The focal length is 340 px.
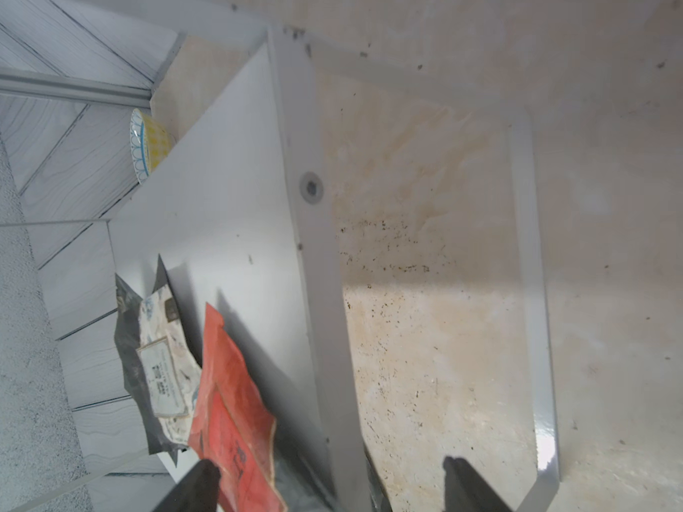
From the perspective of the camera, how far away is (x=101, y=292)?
668 mm

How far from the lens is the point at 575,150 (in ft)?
0.580

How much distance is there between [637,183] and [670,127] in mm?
23

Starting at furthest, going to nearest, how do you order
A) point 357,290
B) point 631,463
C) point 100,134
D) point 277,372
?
point 100,134
point 357,290
point 631,463
point 277,372

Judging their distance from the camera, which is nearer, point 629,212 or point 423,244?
point 629,212

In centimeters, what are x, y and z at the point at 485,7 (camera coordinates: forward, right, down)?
(20.2, 8.2, -13.1)

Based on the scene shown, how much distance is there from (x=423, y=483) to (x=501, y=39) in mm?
307

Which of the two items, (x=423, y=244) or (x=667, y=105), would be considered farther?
(x=423, y=244)

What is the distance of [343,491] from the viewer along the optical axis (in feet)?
0.286

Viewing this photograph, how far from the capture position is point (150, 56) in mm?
580

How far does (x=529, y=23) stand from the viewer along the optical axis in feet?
0.612

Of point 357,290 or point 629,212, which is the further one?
point 357,290

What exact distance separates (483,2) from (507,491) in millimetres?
288

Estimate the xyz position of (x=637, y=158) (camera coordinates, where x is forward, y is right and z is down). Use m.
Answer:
(0.160, 0.135, -0.041)

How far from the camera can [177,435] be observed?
0.532ft

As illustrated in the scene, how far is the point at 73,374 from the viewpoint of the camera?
649 millimetres

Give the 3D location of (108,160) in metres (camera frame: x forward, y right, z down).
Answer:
(0.666, -0.464, -0.175)

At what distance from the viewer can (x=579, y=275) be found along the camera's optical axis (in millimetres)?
181

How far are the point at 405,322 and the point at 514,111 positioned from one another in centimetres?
15.6

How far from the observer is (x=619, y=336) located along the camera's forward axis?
6.74 inches

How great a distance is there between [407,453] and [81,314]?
68.4 centimetres

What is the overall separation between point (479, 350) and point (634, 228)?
0.351 feet

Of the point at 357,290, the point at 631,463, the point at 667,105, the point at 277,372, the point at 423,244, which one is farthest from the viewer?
the point at 357,290
